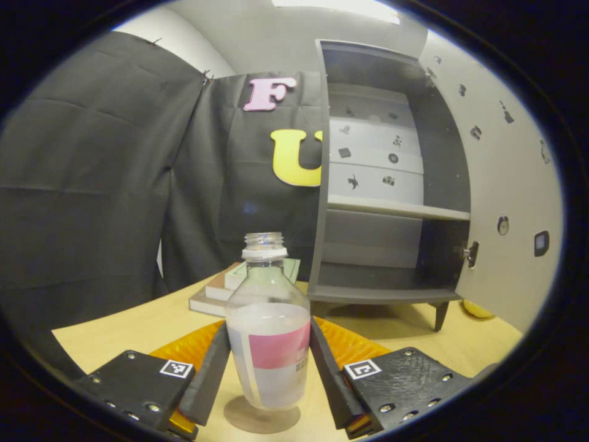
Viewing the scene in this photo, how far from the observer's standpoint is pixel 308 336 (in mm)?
116

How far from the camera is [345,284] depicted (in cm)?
45.0

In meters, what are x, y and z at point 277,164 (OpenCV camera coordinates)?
(-0.072, -0.293, 0.855)

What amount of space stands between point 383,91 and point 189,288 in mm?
1207

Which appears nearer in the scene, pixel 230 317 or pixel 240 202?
pixel 230 317

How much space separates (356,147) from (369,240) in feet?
1.232

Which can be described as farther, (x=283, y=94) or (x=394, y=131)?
(x=283, y=94)

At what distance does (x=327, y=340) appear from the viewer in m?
0.103

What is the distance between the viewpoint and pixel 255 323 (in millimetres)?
101

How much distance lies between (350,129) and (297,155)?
0.939 feet

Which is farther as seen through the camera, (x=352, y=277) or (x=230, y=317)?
(x=352, y=277)

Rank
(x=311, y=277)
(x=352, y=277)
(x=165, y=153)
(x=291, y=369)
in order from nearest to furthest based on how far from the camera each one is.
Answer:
1. (x=291, y=369)
2. (x=311, y=277)
3. (x=352, y=277)
4. (x=165, y=153)

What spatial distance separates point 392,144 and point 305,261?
64.7 centimetres

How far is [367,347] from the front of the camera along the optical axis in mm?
89

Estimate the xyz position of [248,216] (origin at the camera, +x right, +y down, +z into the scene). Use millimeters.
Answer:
(-205, -24, 864)

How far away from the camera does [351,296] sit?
379 millimetres

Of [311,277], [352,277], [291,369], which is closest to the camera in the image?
[291,369]

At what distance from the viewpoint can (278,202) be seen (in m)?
0.845

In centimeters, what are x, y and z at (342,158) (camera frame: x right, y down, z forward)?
(17.3, -25.0, 64.9)

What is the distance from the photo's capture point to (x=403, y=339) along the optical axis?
361 mm

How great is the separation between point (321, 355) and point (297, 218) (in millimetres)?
759

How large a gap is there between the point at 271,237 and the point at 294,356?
0.096 meters

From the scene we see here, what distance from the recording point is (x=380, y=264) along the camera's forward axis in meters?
0.629
